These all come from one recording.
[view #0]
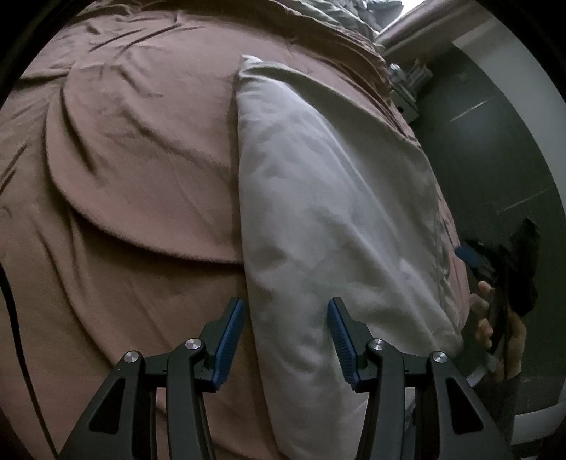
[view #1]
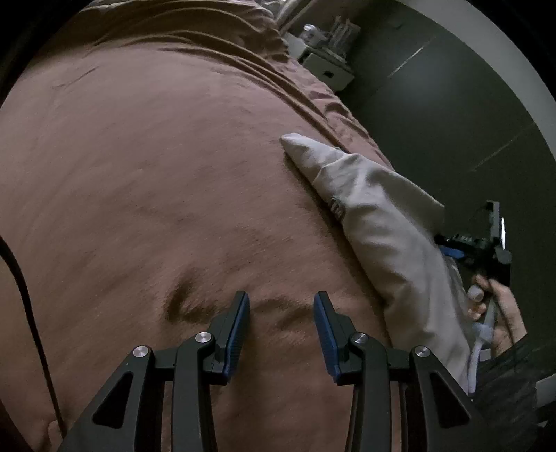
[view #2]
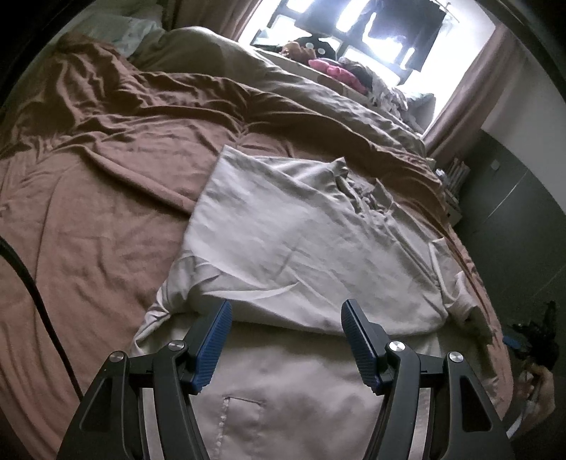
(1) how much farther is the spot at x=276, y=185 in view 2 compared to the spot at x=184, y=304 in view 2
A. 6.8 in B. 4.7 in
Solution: A
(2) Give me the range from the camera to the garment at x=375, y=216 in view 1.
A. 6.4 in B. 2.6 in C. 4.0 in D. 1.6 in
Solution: A
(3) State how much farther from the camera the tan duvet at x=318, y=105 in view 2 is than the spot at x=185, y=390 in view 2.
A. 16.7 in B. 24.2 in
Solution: B
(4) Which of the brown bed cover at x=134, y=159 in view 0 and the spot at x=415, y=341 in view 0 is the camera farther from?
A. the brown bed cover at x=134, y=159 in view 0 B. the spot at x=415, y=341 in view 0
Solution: B
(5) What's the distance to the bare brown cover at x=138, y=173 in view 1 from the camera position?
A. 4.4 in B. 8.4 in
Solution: A
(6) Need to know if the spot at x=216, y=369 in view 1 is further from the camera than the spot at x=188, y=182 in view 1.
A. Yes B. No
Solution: B
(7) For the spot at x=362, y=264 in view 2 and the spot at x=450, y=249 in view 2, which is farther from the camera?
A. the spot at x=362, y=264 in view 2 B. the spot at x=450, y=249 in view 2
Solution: B
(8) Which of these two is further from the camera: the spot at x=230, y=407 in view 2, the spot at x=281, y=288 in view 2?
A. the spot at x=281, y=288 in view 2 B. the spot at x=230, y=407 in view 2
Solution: A
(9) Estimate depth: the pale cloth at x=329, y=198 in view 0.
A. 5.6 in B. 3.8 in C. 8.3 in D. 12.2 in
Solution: A
